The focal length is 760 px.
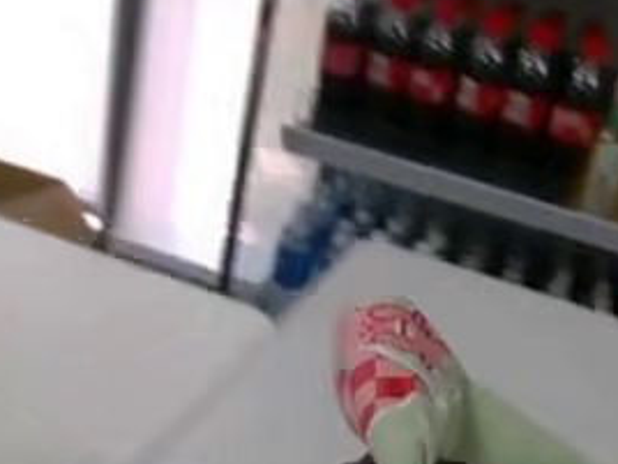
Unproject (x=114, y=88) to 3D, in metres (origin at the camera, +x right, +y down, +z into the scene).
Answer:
(-0.490, -0.358, 1.985)

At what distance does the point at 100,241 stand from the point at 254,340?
5.813 feet

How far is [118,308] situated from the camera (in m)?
0.484

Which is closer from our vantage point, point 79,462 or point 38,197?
point 79,462

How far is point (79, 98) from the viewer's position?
80.65 inches

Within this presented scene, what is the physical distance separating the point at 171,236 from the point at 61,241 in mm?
1557

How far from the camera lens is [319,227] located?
1.300 meters

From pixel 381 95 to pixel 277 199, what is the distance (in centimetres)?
64.5

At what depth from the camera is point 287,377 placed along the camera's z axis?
44.6cm

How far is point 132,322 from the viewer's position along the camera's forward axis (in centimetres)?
47.0

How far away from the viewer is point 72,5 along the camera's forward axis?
1974 mm

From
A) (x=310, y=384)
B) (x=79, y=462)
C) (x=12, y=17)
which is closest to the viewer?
(x=79, y=462)

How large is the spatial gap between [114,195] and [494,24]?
129.1 centimetres

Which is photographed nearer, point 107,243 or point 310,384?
point 310,384

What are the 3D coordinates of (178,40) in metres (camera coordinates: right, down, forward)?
(-0.316, -0.465, 1.919)

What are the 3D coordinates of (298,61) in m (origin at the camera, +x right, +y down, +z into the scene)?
(-0.020, -0.371, 1.700)

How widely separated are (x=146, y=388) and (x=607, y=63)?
88.8cm

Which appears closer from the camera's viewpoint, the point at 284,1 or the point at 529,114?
the point at 529,114

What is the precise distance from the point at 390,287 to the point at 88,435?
276mm

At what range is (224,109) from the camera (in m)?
1.917

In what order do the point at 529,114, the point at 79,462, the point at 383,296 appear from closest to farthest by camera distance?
1. the point at 79,462
2. the point at 383,296
3. the point at 529,114

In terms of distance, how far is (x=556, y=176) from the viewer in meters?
1.113

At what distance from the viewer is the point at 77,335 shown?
0.447 metres
